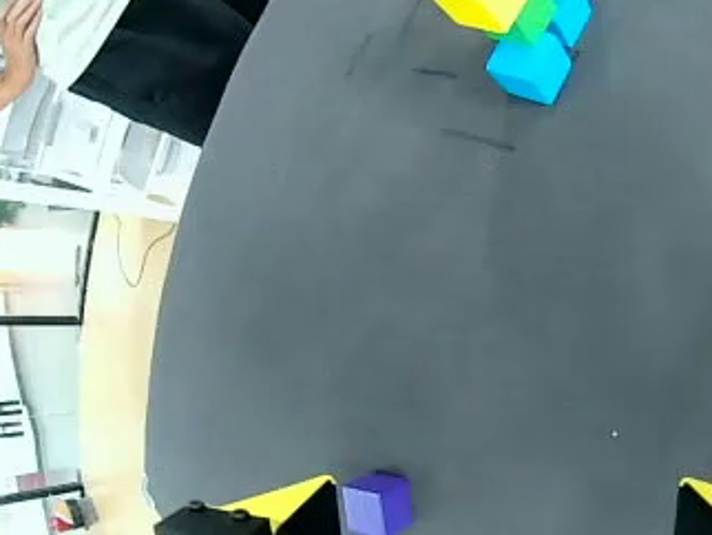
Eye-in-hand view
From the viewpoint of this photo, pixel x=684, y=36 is 17.9 cm away.
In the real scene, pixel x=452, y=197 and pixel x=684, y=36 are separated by 16.1 cm, point to point.
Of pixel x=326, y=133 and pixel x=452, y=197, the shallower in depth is pixel x=452, y=197.
